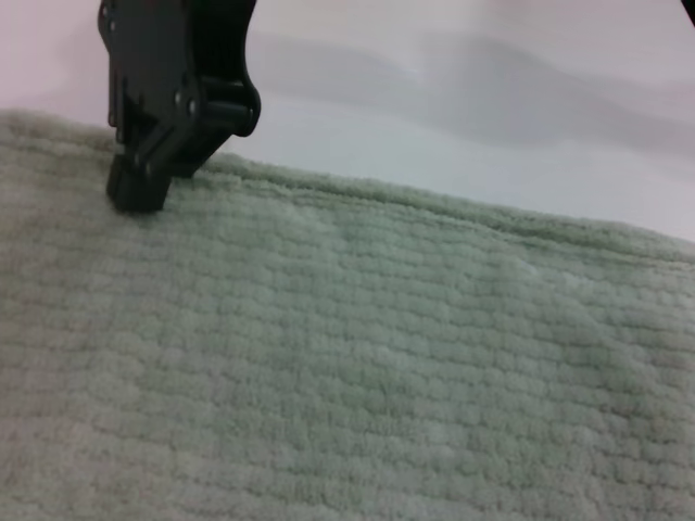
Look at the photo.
Camera-to-ribbed towel at [358, 370] range?
approx. 24.3 centimeters
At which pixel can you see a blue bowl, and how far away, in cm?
This photo doesn't show any blue bowl.
In three-dimensional space, how far apart are the point at [691, 416] and the point at [692, 72]?
approx. 32.6 centimeters
How far from the camera would you say the point at [154, 411] is?
approx. 22.0 centimeters
